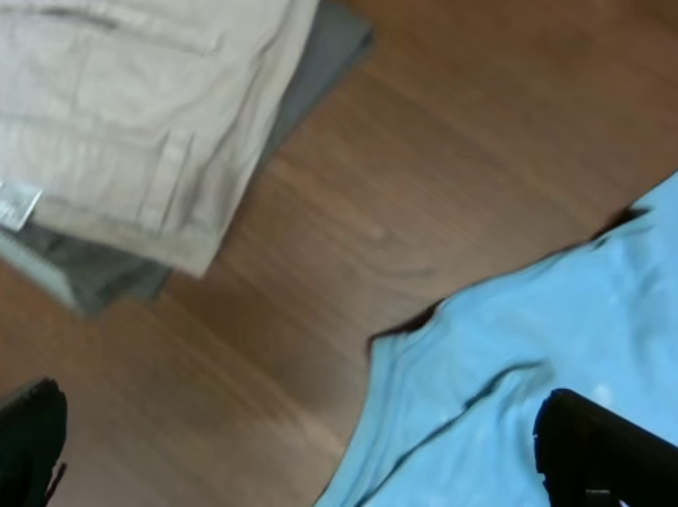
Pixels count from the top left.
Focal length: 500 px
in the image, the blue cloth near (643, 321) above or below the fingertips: above
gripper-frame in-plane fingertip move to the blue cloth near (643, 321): right by 8.7 inches and down by 4.8 inches
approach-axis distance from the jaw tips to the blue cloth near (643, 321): 7.6 inches
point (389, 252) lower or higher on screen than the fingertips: higher
